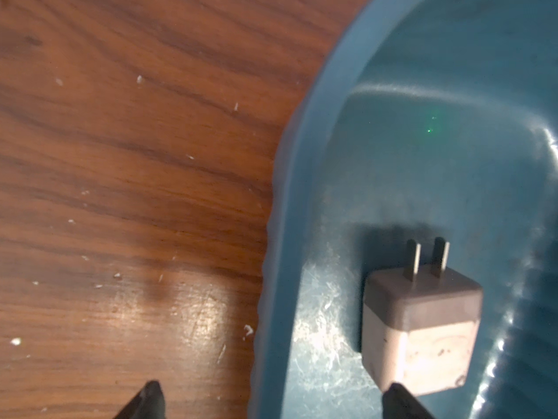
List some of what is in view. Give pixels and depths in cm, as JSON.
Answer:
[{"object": "boxed tan plug", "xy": [422, 328], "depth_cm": 11.0}]

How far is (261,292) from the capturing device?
0.13 m

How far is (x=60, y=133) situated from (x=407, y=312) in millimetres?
131

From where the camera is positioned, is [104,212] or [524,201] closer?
[104,212]

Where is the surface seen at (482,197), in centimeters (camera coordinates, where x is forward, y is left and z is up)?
(13.4, -9.0, 0.5)

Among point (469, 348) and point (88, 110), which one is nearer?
point (88, 110)

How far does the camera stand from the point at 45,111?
91 millimetres

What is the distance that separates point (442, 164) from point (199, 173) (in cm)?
10.0

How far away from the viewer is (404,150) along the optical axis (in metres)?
0.12

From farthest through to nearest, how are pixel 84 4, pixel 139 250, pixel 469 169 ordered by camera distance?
pixel 469 169
pixel 139 250
pixel 84 4

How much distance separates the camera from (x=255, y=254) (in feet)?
0.40

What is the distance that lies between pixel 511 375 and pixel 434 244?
0.316 feet

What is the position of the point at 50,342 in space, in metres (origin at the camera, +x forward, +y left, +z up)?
(0.111, 0.088, -0.048)

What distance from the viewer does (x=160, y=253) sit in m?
0.11

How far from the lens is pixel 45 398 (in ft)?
0.38

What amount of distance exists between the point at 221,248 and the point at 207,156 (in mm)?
34

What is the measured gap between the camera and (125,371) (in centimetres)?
12.1

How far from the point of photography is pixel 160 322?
0.12 meters
